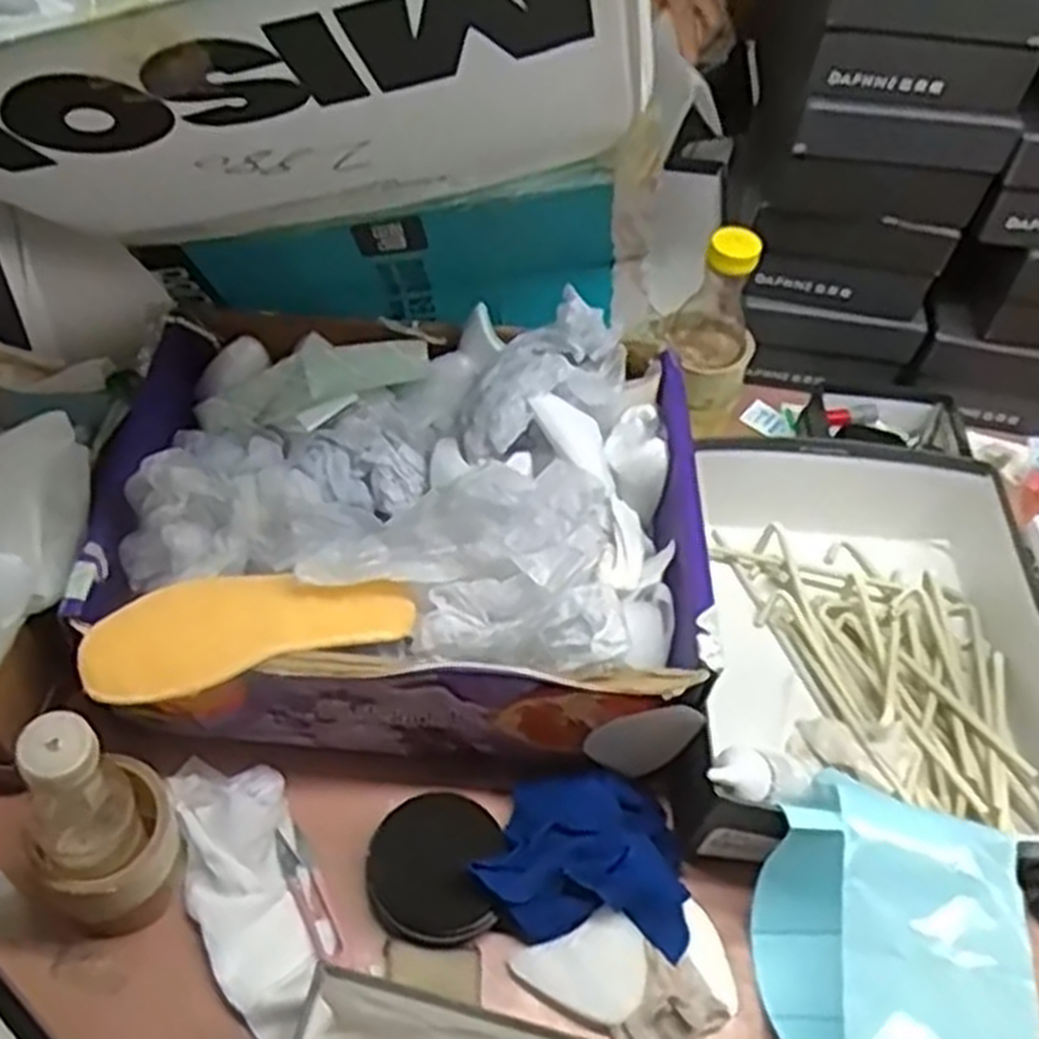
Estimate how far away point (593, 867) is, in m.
0.633
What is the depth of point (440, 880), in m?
0.649
